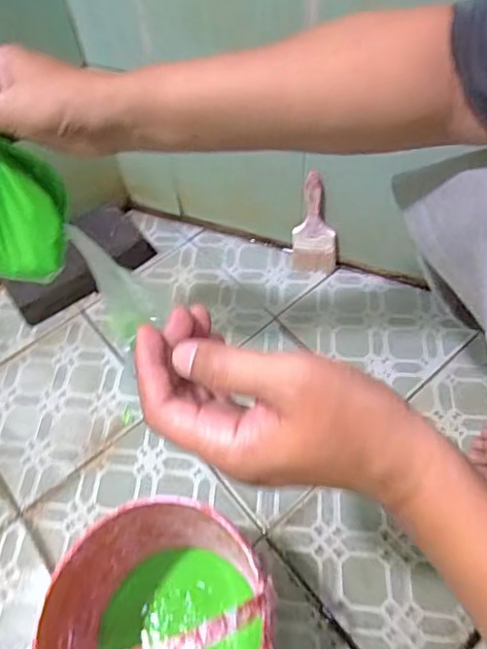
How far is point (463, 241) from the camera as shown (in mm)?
403

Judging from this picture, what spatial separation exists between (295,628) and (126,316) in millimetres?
363

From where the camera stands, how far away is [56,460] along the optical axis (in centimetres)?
69.2

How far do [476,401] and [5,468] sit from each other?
0.60 meters

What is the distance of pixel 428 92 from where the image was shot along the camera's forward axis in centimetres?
34.3

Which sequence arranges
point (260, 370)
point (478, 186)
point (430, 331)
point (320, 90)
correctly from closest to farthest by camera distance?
point (260, 370)
point (320, 90)
point (478, 186)
point (430, 331)

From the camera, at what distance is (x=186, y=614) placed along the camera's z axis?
0.59 meters

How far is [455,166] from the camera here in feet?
1.42

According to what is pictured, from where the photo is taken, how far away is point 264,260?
843mm

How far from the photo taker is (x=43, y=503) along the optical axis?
66.4 centimetres

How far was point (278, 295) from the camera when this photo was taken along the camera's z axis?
799 mm

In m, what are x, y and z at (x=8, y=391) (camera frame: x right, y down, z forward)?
(-0.325, 0.091, 0.748)

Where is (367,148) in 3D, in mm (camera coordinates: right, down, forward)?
(90, -127, 383)

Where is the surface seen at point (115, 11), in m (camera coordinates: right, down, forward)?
(-0.155, -0.379, 0.617)

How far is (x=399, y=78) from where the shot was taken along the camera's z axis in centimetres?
33.8

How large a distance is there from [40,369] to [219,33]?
1.660ft

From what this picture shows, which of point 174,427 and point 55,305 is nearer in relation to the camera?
point 174,427

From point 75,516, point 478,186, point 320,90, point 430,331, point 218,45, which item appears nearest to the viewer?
point 320,90

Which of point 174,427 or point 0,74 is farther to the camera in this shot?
point 0,74

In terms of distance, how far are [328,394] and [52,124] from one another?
26.9 cm

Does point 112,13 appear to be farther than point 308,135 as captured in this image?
Yes

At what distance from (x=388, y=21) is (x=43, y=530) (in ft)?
2.07

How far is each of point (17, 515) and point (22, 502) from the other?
0.048 feet
